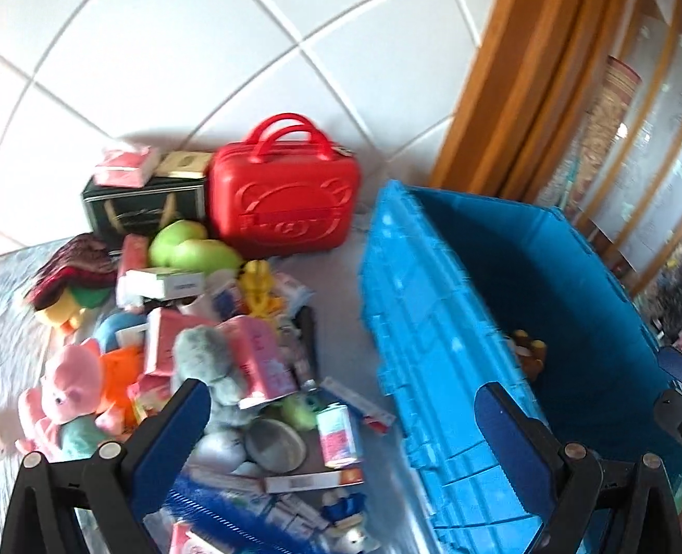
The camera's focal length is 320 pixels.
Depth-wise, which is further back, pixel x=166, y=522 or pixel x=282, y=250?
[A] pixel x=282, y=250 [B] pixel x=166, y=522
A
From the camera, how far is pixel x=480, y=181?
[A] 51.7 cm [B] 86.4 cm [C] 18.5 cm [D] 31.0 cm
B
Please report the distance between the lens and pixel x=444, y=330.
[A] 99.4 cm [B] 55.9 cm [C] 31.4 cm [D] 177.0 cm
C
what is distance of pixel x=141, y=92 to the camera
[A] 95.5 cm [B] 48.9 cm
B
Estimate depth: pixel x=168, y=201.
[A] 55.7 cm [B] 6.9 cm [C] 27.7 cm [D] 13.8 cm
A
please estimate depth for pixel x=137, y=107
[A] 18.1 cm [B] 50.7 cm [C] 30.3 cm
B
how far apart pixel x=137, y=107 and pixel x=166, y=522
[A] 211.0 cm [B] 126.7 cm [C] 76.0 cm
C
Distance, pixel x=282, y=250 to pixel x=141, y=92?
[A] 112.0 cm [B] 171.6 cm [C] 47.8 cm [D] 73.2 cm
C
